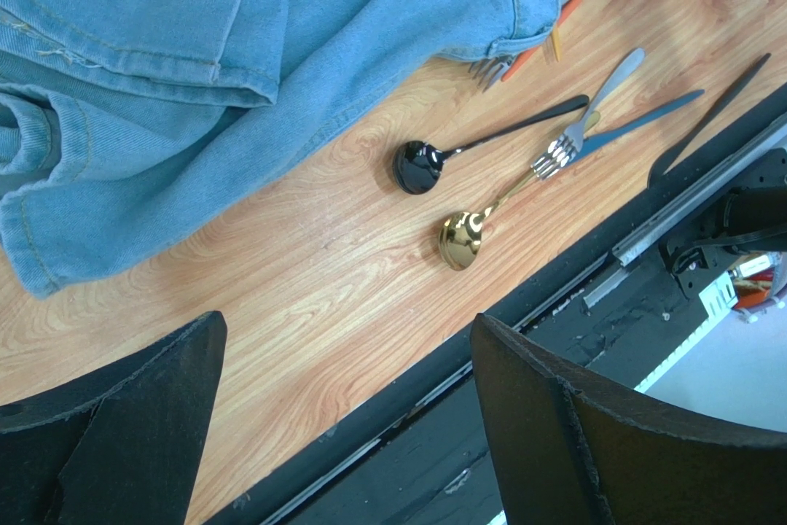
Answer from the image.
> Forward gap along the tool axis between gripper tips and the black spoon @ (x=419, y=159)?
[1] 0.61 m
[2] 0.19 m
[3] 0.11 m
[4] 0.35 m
[2]
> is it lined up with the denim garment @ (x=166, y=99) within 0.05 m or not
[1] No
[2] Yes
[1]
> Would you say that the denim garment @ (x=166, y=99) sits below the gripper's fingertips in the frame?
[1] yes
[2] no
[2]
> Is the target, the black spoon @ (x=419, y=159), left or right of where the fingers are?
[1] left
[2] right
[2]
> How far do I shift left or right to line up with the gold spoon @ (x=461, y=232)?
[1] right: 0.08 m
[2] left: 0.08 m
[1]
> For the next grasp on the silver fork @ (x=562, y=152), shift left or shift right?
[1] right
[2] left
[1]
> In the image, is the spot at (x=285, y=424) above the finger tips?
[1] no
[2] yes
[1]
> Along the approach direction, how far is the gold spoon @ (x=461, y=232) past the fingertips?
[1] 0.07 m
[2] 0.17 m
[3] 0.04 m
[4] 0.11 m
[2]
